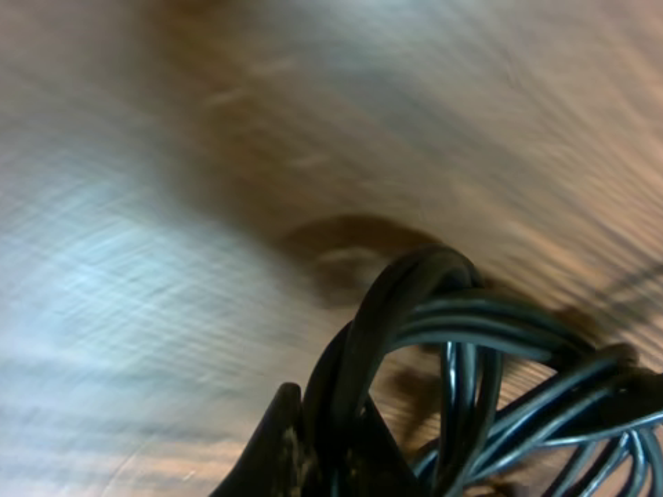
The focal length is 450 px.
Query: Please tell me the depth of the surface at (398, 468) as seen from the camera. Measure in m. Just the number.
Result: 0.061
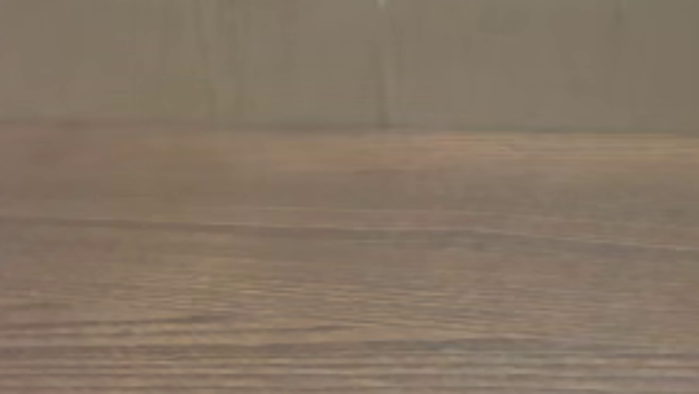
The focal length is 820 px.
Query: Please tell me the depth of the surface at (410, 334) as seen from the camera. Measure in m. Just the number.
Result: 0.418
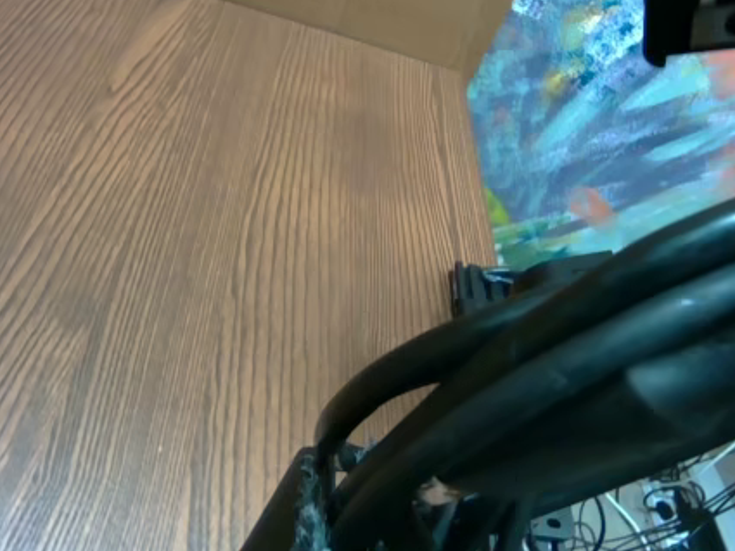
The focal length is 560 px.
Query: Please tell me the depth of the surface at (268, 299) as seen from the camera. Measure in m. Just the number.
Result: 0.471
